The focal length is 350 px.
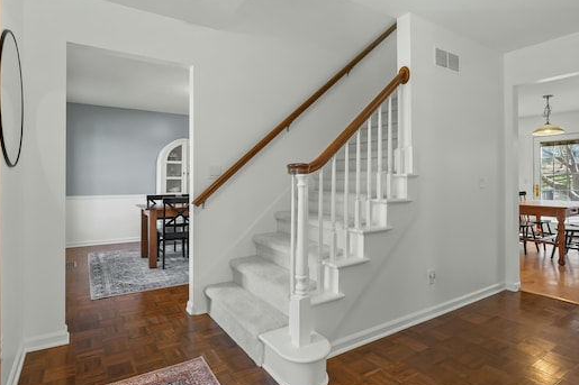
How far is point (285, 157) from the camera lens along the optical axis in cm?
344

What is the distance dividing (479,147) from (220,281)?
2.74 m

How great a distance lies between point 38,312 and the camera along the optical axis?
2.42 m

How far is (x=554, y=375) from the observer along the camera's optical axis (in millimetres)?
2085

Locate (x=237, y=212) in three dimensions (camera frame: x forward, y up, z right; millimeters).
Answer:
(3178, -178, -462)

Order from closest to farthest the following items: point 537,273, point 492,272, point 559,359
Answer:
point 559,359, point 492,272, point 537,273

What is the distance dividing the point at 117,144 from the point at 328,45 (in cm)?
448

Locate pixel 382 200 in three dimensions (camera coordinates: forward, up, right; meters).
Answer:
(2.64, -0.06, 0.70)

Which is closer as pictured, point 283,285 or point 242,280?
point 283,285

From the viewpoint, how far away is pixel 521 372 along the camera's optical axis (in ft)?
6.93

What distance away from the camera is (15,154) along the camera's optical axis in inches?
78.6

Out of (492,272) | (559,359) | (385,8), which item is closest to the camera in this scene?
(559,359)

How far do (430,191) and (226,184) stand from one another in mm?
1728

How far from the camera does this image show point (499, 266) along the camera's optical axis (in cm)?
368

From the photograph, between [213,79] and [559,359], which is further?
[213,79]

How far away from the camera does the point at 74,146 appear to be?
603cm

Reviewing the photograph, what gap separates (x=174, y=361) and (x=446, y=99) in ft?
9.60

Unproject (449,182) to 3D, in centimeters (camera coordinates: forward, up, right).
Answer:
(311, 9, 141)

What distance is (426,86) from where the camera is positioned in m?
2.91

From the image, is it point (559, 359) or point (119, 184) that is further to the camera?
point (119, 184)

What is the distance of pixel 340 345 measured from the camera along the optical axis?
236 cm

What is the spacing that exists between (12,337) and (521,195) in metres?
7.22

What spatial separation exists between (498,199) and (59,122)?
4.00 metres
